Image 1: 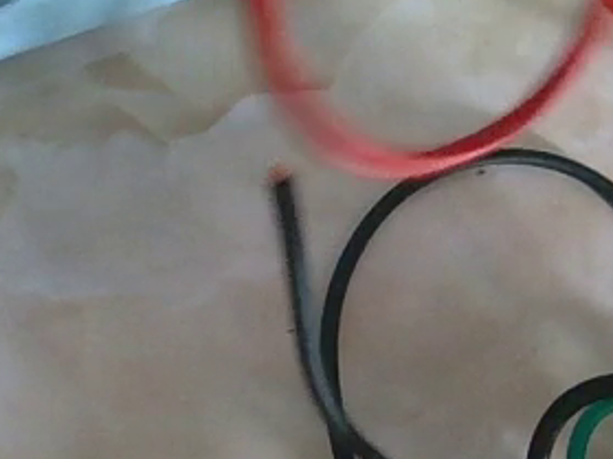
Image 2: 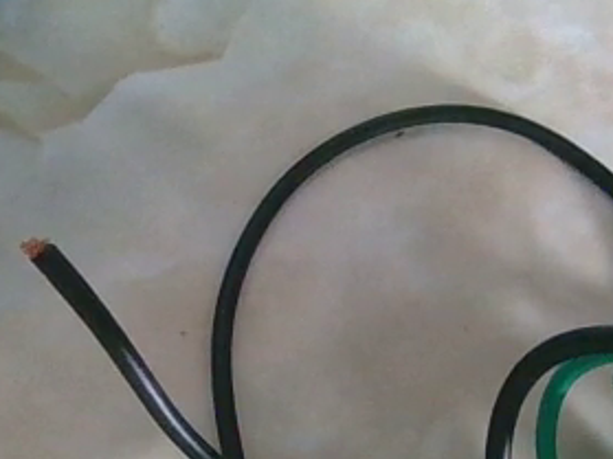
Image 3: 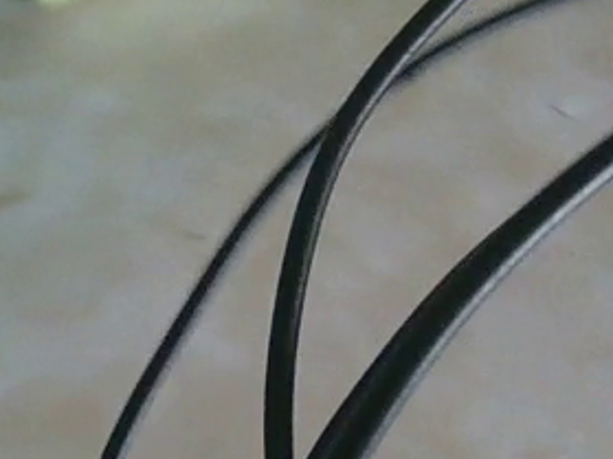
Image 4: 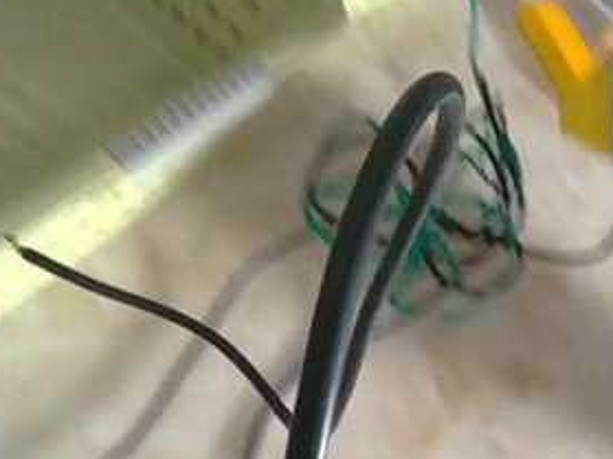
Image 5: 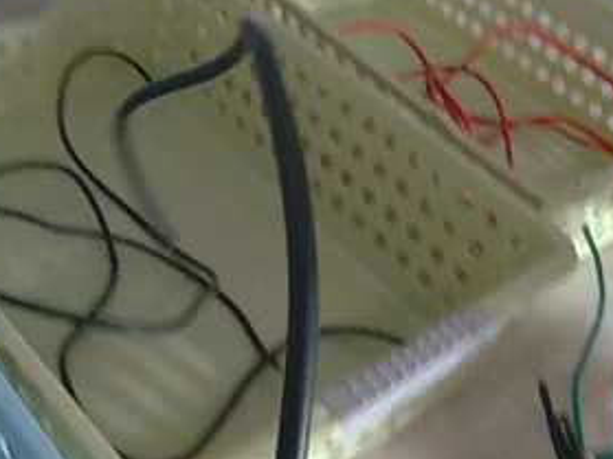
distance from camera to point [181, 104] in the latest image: 49.2 cm
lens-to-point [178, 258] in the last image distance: 40.2 cm
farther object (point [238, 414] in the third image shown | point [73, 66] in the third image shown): point [73, 66] in the third image shown
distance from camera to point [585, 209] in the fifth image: 37.7 cm
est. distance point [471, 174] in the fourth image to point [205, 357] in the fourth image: 19.7 cm
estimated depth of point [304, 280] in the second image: 14.1 cm
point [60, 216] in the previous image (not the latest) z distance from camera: 24.3 cm
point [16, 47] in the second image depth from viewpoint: 14.6 cm
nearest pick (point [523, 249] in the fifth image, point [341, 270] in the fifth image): point [523, 249] in the fifth image
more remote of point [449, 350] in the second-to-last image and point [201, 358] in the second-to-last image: point [449, 350] in the second-to-last image
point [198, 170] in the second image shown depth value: 14.4 cm
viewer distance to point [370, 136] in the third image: 19.9 cm
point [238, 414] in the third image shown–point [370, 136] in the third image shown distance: 7.4 cm
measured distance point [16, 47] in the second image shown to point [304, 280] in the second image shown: 6.3 cm
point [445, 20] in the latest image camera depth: 62.5 cm
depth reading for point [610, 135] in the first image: 18.3 cm
